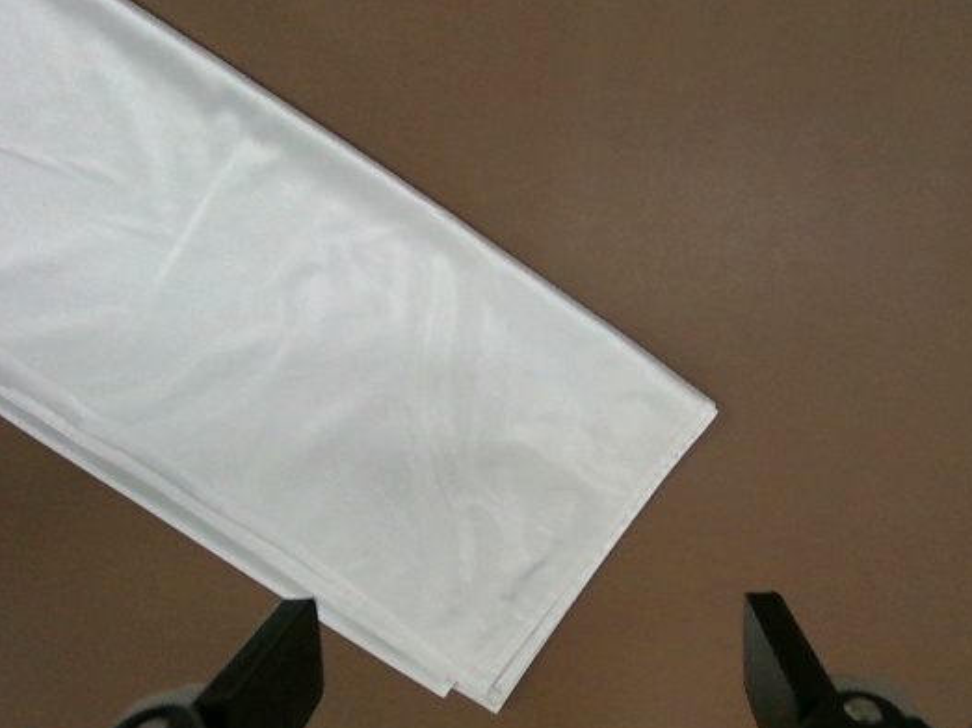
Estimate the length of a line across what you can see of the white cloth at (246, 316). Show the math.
Actual size ≈ 35.6 cm
Edge pixels: (129, 495), (356, 152)
Size in pixels = √((356 − 129)² + (495 − 152)²) = 411 px
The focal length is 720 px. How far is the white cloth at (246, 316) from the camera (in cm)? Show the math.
Distance = focal length × actual size ÷ size in pixels = 720 × 35.6 ÷ 411 = 62.4 cm
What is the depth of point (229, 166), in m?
0.591
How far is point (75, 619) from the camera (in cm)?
63.0
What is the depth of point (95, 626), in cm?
63.1
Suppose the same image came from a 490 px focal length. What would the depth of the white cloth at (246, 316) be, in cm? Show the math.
Distance = focal length × actual size ÷ size in pixels = 490 × 35.6 ÷ 411 = 42.4 cm
